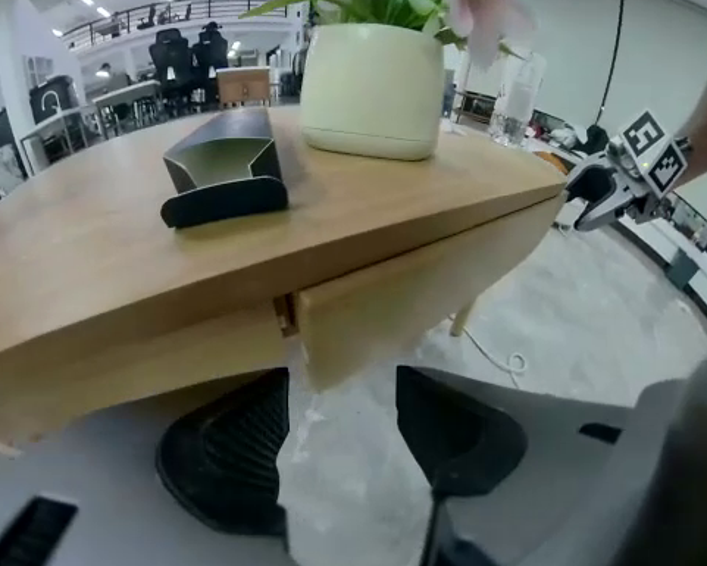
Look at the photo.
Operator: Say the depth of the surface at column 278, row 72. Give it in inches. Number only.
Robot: 210.1
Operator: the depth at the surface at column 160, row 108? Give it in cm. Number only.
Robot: 158.6
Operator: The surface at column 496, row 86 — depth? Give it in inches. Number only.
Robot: 77.2
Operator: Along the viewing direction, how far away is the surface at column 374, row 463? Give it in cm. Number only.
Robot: 37.2
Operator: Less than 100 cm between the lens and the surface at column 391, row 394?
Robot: yes
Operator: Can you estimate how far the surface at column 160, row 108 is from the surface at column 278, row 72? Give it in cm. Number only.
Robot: 629.4
